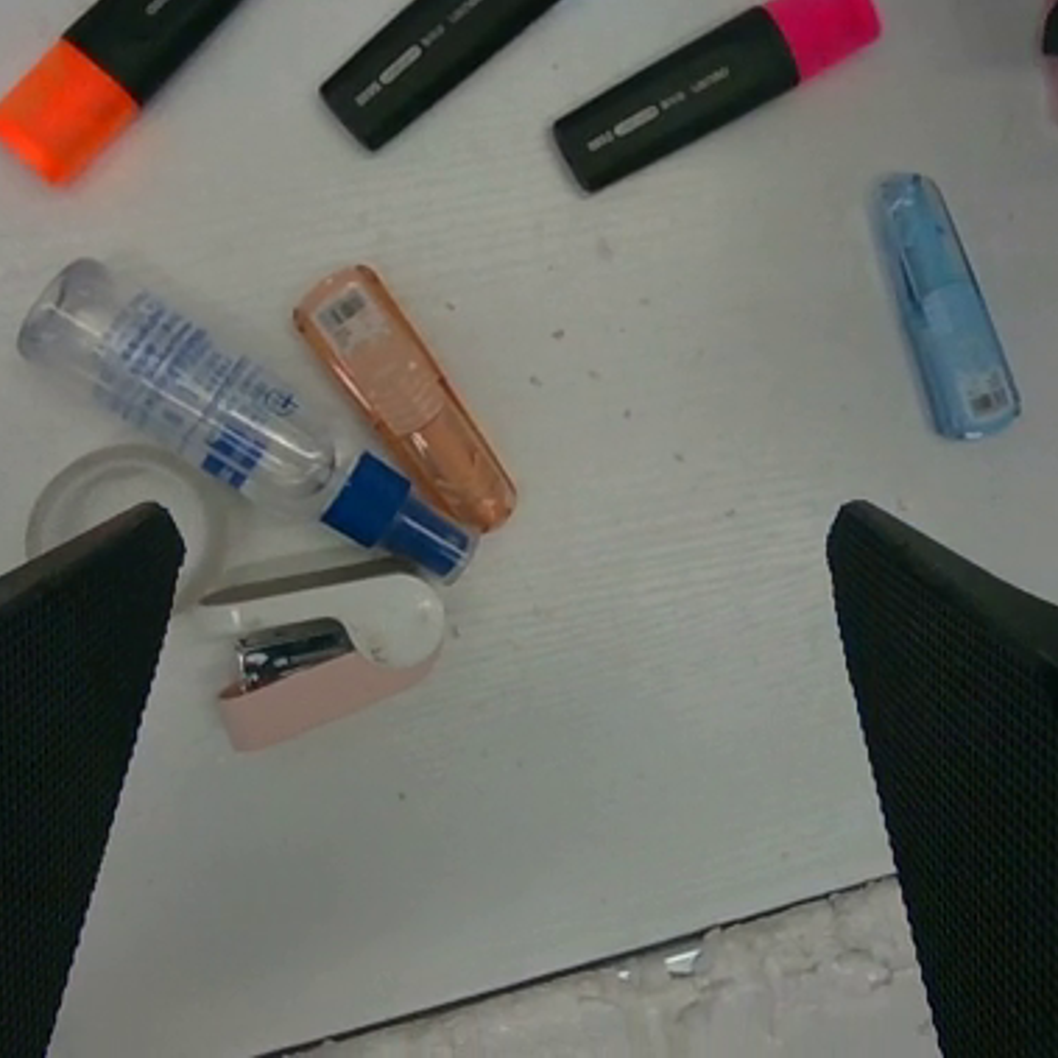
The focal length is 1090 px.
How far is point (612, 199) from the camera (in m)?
0.329
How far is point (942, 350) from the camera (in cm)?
33.5
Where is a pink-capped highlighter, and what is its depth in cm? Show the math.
Pixel: (796, 37)
Opposite edges: (697, 40), (738, 116)
Apparent size = √((738 − 697)² + (116 − 40)²) = 86 px
True size ≈ 2.5 cm
Distance = focal length × true size ÷ apparent size = 1090 × 2.5 ÷ 86 = 31.7 cm
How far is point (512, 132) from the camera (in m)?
0.323
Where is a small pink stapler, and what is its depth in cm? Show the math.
Pixel: (330, 640)
Opposite edges: (241, 668), (444, 616)
Apparent size = √((444 − 241)² + (668 − 616)²) = 210 px
True size ≈ 5.6 cm
Distance = focal length × true size ÷ apparent size = 1090 × 5.6 ÷ 210 = 29.1 cm
